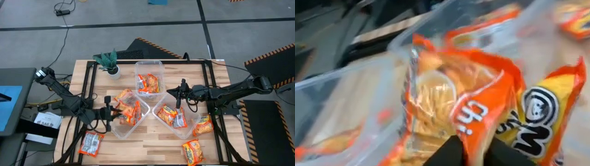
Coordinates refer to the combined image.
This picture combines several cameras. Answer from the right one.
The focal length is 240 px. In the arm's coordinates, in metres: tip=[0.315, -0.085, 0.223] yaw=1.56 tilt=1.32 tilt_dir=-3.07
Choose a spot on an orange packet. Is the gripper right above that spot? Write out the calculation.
Orange packet: pixel (459, 96)
Spot straight below the gripper: (472, 147)
Gap right in the image: about 0.001 m
Gap up in the image: about 0.010 m
Image right, in the arm's axes = (cos(yaw), sin(yaw)) = (cos(1.56), sin(1.56)) = (0.011, 1.000)
Image up, in the arm's axes = (-sin(yaw), cos(yaw)) = (-1.000, 0.011)
Move = gap right * image right + gap up * image up = 0.001 * (0.011, 1.000) + 0.010 * (-1.000, 0.011) = (-0.010, 0.001) m
New position = tip + move = (0.315, -0.085) + (-0.010, 0.001) = (0.305, -0.084) m
Length of the move = sqrt((-0.010)^2 + 0.001^2) = 0.010 m
Lined up (within 0.02 m)? 0.010 < 0.02, so yes
